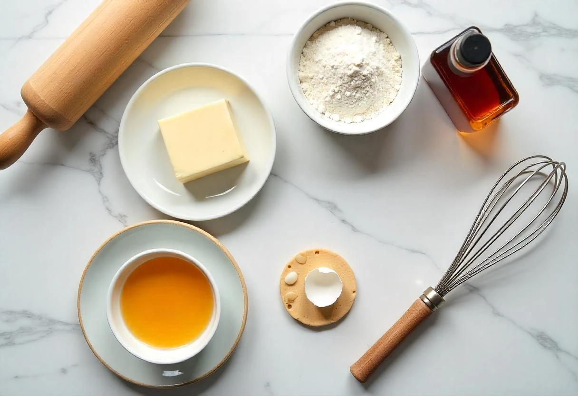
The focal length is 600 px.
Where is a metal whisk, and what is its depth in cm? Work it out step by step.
Position in the image: (486, 242)
Endpoints: (355, 377), (562, 162)
Size in pixels = sqrt((562 - 355)^2 + (377 - 162)^2) = 298 px
Physical size: about 28.6 cm
Depth = focal length * physical size / size in pixels = 600 * 28.6 / 298 = 57.6 cm
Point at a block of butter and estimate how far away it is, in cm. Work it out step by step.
Position in the image: (202, 141)
Endpoints: (166, 147), (240, 135)
Size in pixels = sqrt((240 - 166)^2 + (147 - 135)^2) = 75 px
Physical size: about 6.7 cm
Depth = focal length * physical size / size in pixels = 600 * 6.7 / 75 = 53.6 cm
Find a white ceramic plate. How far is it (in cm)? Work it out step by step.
Position in the image: (126, 251)
Endpoints: (78, 301), (246, 302)
Size in pixels = sqrt((246 - 78)^2 + (302 - 301)^2) = 168 px
Physical size: about 15.4 cm
Depth = focal length * physical size / size in pixels = 600 * 15.4 / 168 = 55.0 cm
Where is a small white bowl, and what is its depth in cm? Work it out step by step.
Position in the image: (136, 342)
Endpoints: (123, 264), (187, 358)
Size in pixels = sqrt((187 - 123)^2 + (358 - 264)^2) = 114 px
Physical size: about 9.7 cm
Depth = focal length * physical size / size in pixels = 600 * 9.7 / 114 = 51.1 cm
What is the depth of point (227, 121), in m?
0.54
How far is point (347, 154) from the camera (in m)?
0.58
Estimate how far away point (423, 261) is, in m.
0.58
